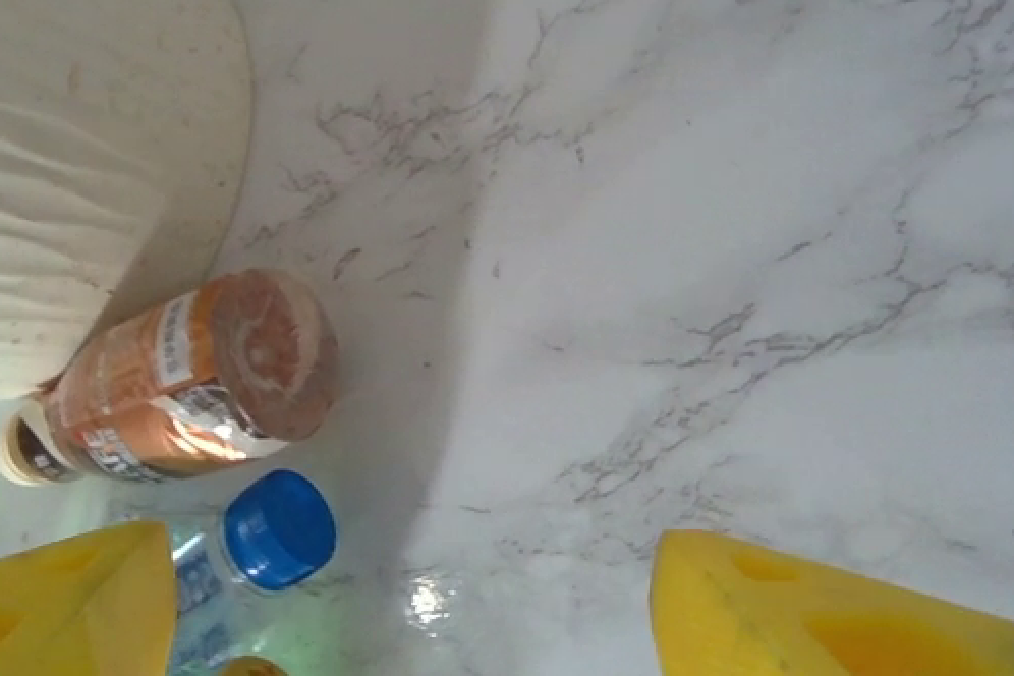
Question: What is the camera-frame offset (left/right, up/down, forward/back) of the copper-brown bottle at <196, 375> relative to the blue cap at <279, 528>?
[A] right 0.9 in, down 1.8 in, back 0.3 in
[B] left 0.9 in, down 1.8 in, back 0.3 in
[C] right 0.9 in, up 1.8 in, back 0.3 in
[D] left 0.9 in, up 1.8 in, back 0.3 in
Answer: D

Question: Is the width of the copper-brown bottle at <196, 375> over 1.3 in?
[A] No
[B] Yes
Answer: B

